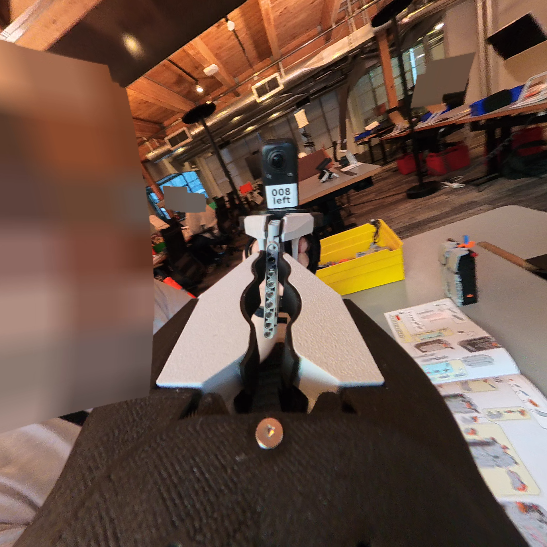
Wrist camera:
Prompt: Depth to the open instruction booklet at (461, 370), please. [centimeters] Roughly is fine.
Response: The depth is 33 centimeters.

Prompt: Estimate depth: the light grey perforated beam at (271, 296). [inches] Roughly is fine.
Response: Estimated at 6 inches.

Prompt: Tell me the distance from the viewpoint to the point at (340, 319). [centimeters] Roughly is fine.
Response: Estimated at 8 centimeters.

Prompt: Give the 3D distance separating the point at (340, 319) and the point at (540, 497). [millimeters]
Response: Approximately 331 millimeters.

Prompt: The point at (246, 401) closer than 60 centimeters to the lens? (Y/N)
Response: Y

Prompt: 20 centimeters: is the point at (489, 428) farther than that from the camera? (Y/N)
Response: Y

